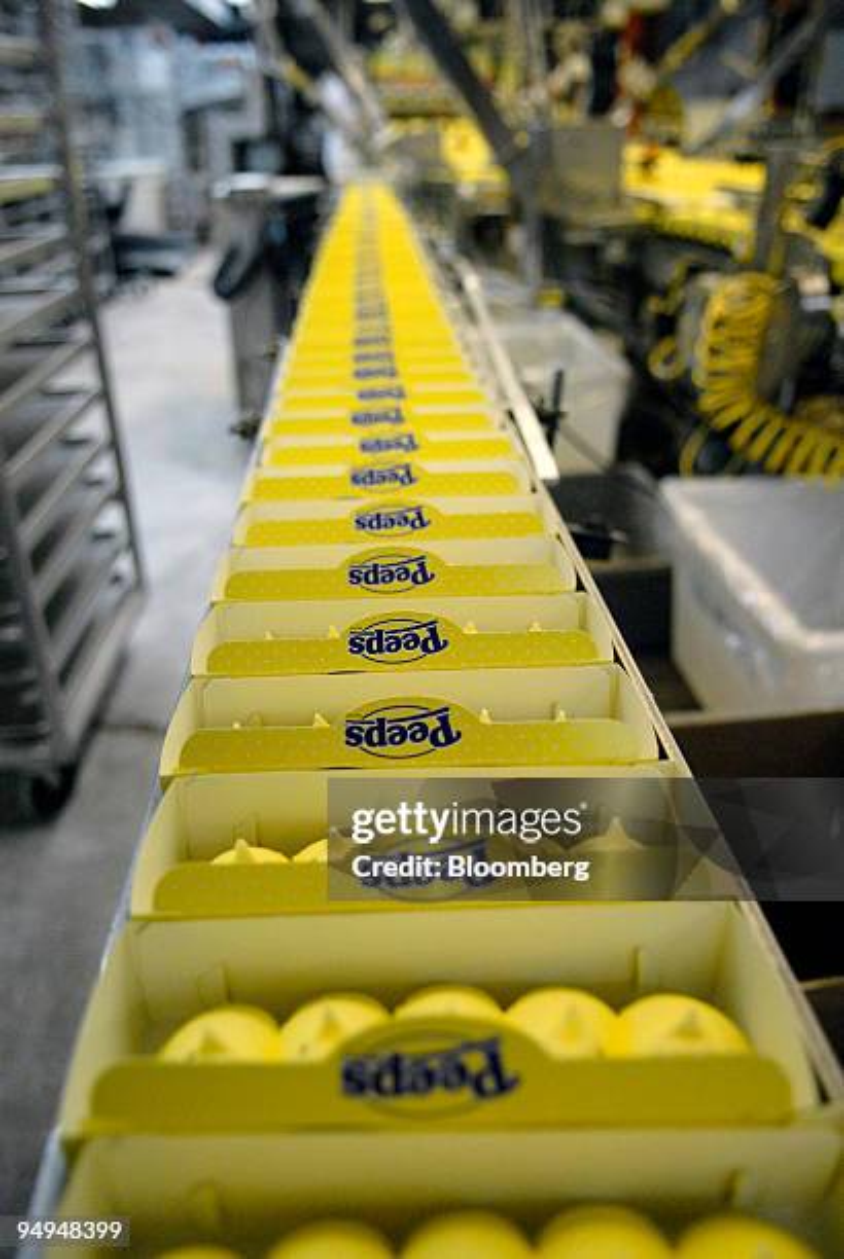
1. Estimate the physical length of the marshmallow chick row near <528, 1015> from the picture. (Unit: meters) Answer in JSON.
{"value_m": 0.173}
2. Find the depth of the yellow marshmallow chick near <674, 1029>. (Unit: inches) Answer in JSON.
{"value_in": 15.2}
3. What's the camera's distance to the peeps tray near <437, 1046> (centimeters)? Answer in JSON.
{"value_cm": 37.2}
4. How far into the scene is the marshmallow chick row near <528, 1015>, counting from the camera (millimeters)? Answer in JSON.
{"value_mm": 400}
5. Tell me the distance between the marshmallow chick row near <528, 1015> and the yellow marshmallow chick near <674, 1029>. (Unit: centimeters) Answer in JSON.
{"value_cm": 4.4}
